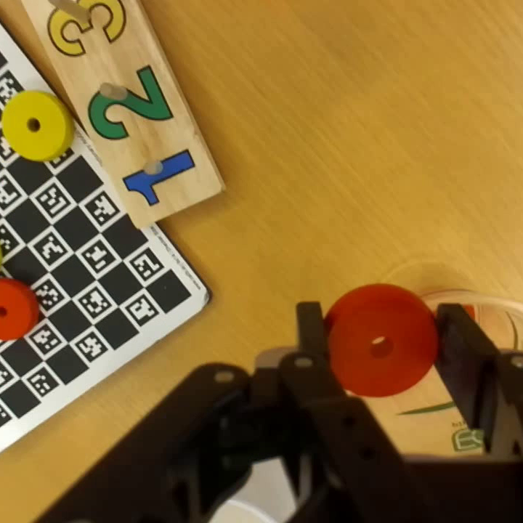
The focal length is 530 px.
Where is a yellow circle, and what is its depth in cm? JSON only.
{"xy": [38, 126], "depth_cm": 28.9}
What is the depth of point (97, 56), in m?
0.270
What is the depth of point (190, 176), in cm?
28.1
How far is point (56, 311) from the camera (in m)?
0.315
